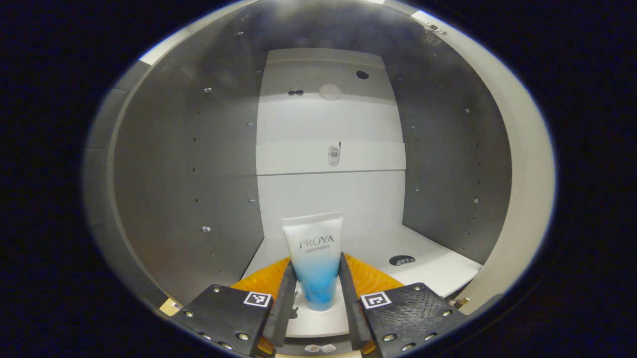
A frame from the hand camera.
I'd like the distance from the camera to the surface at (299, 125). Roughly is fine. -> approx. 9 centimetres
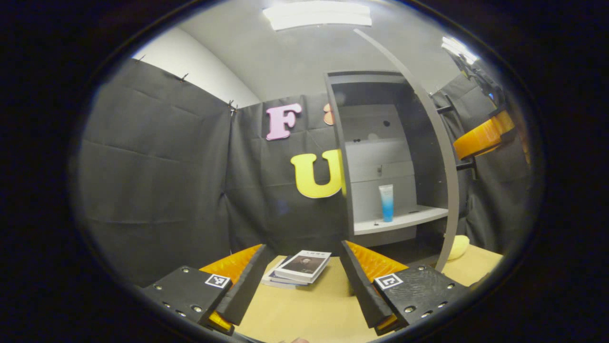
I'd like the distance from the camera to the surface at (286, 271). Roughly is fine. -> approx. 54 centimetres
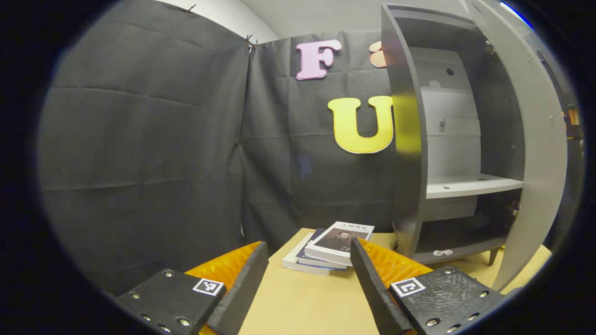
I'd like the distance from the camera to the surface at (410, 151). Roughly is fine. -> approx. 12 centimetres
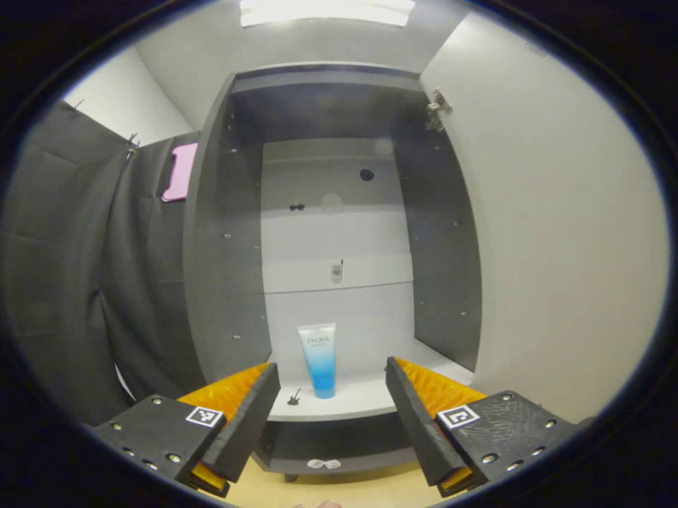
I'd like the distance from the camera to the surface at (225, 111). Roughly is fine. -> approx. 28 centimetres
